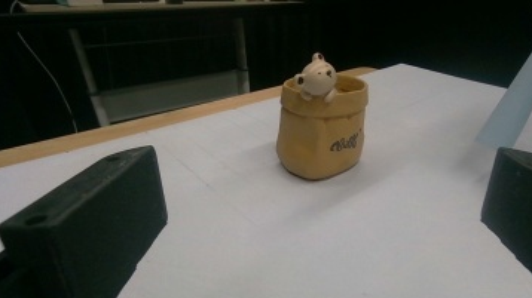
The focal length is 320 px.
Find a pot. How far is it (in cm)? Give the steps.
Pixel: (324, 134)
Edges: (315, 180), (328, 62)
Apparent size = sqrt((328 - 315)^2 + (180 - 62)^2) = 119 px
Real size ≈ 9.9 cm
Depth = focal length * real size / apparent size = 320 * 9.9 / 119 = 26.6 cm
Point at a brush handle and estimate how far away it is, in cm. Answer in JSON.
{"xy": [529, 82], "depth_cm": 26.5}
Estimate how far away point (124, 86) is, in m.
1.563
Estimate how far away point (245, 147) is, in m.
0.348
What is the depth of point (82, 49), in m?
1.323
